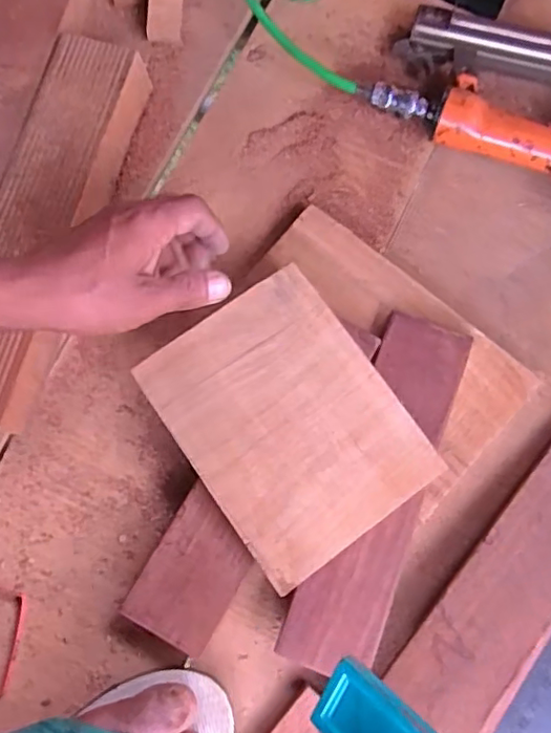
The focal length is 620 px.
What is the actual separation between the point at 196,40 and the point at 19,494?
42.2cm

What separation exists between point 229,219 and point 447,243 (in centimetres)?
18.1

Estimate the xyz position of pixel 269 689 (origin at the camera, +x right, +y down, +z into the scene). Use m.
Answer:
(-0.004, 0.227, 0.422)

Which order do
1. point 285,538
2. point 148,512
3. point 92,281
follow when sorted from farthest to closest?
point 148,512, point 285,538, point 92,281

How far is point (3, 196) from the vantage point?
18.90 inches

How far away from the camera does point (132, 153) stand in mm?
535

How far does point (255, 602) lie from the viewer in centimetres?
44.0

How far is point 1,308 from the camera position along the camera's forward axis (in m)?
0.35

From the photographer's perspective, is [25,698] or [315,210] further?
[315,210]

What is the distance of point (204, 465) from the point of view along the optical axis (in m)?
0.43

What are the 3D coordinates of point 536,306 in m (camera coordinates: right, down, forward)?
(0.206, -0.046, 0.487)

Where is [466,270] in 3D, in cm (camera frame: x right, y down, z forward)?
(15.4, -7.7, 49.9)

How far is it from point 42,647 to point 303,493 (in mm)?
219

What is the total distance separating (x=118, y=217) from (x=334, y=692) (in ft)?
0.97

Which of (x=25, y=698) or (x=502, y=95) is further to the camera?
(x=502, y=95)

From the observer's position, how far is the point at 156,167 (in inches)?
21.20

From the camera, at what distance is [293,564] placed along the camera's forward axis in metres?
0.41

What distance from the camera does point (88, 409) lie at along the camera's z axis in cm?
48.0

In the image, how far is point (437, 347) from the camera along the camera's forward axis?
0.46 m

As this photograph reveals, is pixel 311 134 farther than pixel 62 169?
Yes

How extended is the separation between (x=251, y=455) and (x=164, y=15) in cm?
40.2

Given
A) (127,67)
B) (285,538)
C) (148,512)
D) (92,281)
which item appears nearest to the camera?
(92,281)

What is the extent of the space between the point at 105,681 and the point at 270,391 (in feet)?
0.77
